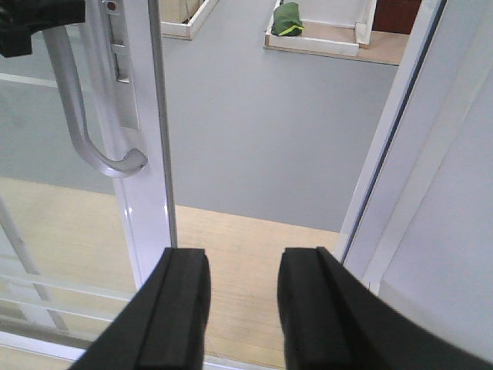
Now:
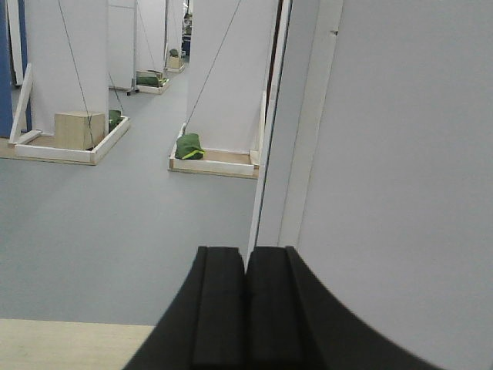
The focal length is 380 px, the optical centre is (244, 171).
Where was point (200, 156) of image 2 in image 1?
[299, 33]
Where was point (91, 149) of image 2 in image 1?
[187, 22]
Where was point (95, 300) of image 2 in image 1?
[195, 186]
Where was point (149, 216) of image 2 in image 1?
[243, 103]
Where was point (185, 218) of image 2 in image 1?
[279, 107]
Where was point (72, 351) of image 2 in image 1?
[177, 231]
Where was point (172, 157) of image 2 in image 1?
[268, 33]
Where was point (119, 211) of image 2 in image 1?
[215, 95]
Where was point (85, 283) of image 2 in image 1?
[186, 168]
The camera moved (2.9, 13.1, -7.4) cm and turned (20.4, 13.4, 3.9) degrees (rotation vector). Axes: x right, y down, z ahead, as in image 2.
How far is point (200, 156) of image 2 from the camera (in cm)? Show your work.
Match in image 1: (299, 33)
Lens distortion: small
With the camera's turn undone = (299, 33) rotated by (-20.4, -13.4, -3.9) degrees = (204, 174)
Disparity in y = 174 - 156 = 18 px
Pixels from centre = 174 - 171 = 3 px
Depth = (focal length × move down - pixels from centre × move ahead) / disparity = (380 × 13.1 - 3 × (-7.4)) / 18 = (4978 - (-22.2)) / 18 = 5000.2 / 18 = 277.8 cm
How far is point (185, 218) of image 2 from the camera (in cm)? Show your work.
Match in image 1: (279, 107)
Lens distortion: small
With the camera's turn undone = (279, 107) rotated by (-20.4, -13.4, -3.9) degrees = (189, 245)
Disparity in y = 245 - 218 = 27 px
Pixels from centre = 245 - 171 = 74 px
Depth = (focal length × move down - pixels from centre × move ahead) / disparity = (380 × 13.1 - 74 × (-7.4)) / 27 = (4978 - (-547.6)) / 27 = 5525.6 / 27 = 204.7 cm
